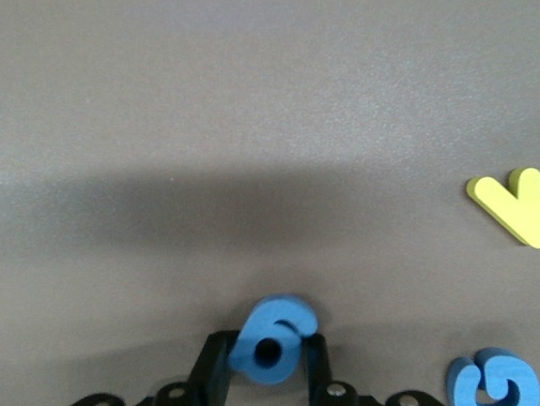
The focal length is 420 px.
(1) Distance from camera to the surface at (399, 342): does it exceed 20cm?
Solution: no
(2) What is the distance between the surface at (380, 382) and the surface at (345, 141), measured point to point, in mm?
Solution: 90mm
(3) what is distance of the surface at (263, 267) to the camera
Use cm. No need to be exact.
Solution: 15cm
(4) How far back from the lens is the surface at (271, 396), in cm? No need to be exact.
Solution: 16cm
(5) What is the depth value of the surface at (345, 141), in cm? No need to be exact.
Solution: 15cm
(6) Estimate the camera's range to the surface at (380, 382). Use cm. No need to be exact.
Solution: 15cm
